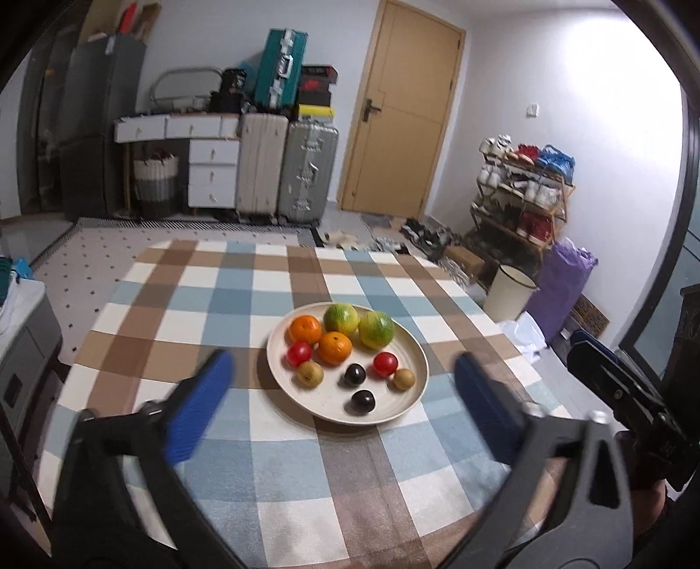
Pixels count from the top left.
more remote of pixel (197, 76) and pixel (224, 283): pixel (197, 76)
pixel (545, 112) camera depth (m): 1.28
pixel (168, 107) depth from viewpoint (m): 1.49
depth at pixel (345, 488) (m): 0.19
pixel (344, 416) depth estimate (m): 0.26
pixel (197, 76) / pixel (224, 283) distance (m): 2.11
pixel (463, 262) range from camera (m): 1.59
